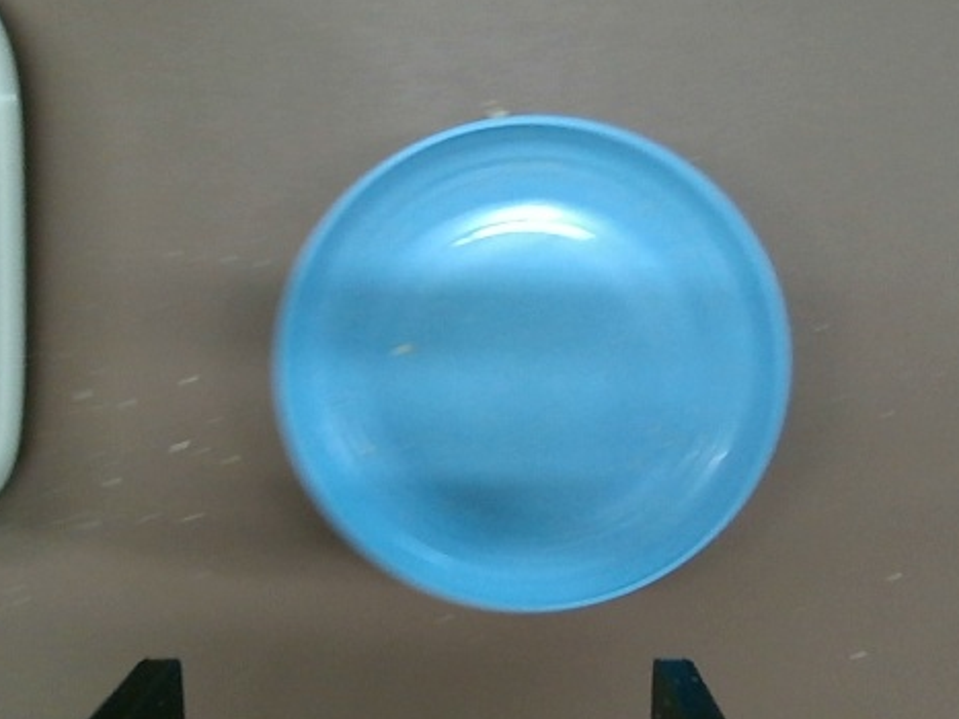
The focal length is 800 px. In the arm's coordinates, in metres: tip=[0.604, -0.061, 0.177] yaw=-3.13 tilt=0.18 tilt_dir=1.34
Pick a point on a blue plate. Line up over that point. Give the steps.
Blue plate: at (530, 366)
Going straight down, the gripper lands at: (464, 414)
Gap right in the picture ≈ 0.028 m
Gap up in the picture ≈ 0.020 m
Picture right, in the arm's axes = (cos(yaw), sin(yaw)) = (cos(-3.13), sin(-3.13)) = (-1.000, -0.012)
Picture up, in the arm's axes = (-sin(yaw), cos(yaw)) = (0.012, -1.000)
Move = gap right × picture right + gap up × picture up = 0.028 × (-1.000, -0.012) + 0.020 × (0.012, -1.000) = (-0.028, -0.020) m
Target = tip + move = (0.604, -0.061) + (-0.028, -0.020) = (0.576, -0.081) m
Length of the move = √((-0.028)² + (-0.020)²) = 0.034 m
Lined up before moving (within 0.02 m)? 0.034 ≥ 0.02, so no
